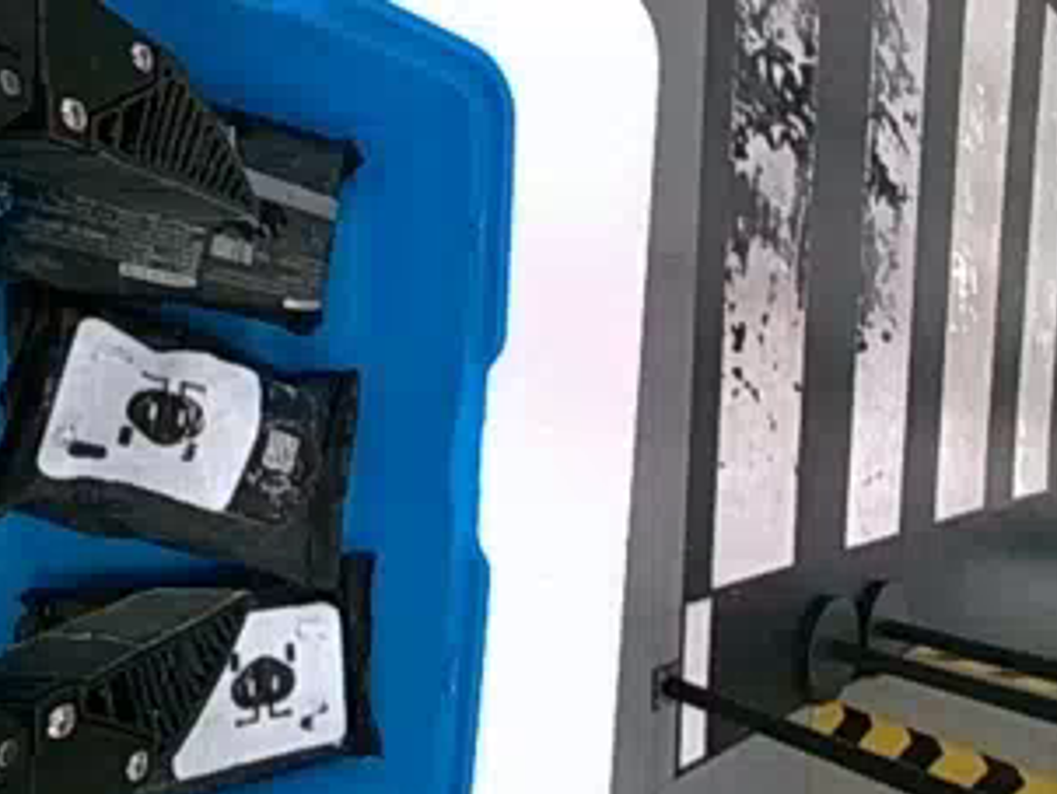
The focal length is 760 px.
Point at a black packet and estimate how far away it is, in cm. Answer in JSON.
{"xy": [173, 445], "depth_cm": 26.0}
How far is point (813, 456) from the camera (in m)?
2.196
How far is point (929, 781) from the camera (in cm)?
134.5
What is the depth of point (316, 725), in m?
0.310
